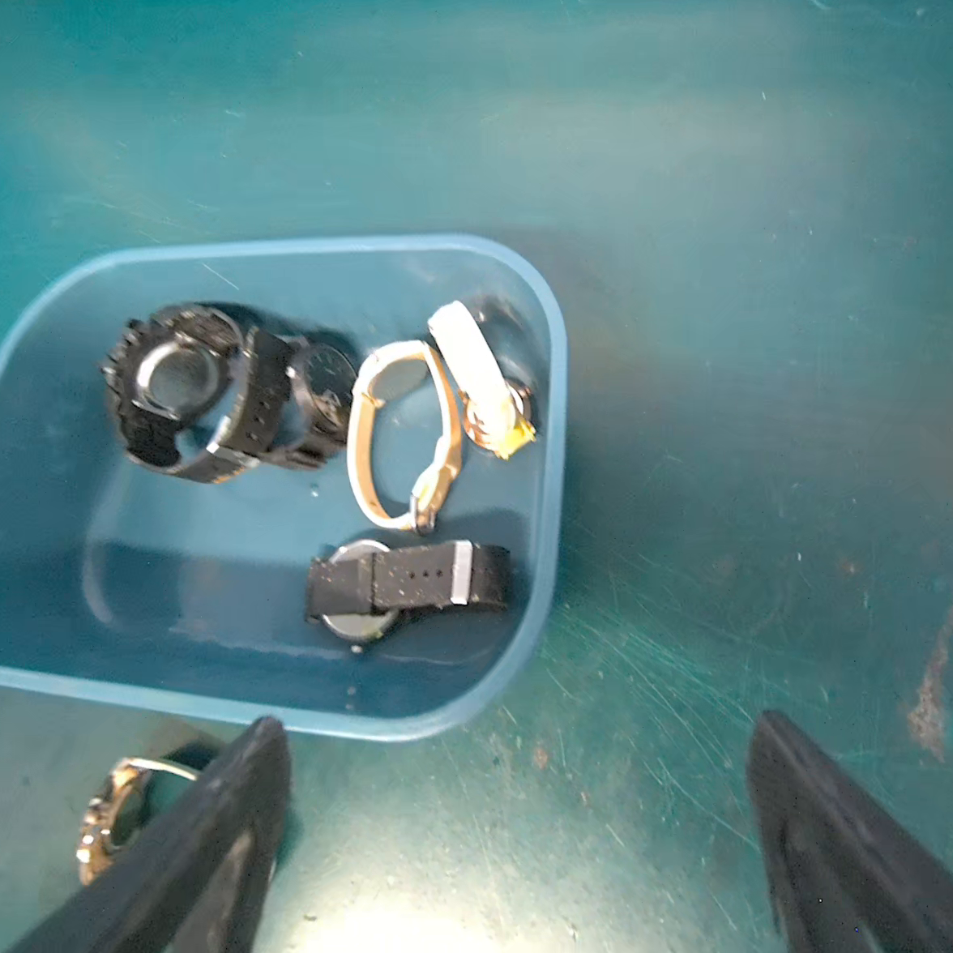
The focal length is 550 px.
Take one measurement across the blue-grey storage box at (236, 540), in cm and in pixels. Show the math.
Actual size ≈ 17.2 cm
Edge pixels: (216, 719), (272, 241)
Size in pixels = √((272 − 216)² + (719 − 241)²) = 481 px
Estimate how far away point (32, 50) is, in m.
0.433
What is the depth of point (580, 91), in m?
0.318
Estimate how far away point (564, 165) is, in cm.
30.1
